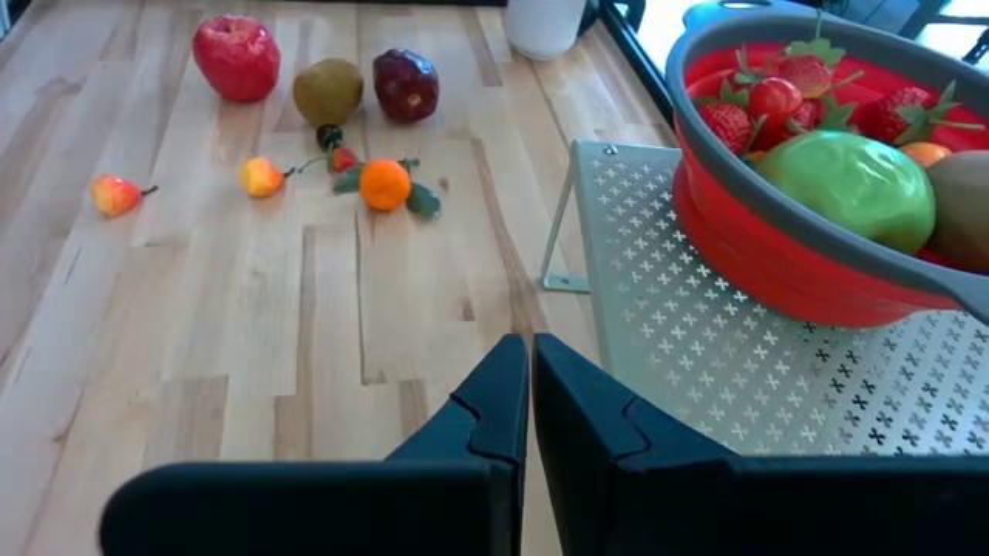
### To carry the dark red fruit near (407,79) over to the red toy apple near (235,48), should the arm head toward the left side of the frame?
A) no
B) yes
B

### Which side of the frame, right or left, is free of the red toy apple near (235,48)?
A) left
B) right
B

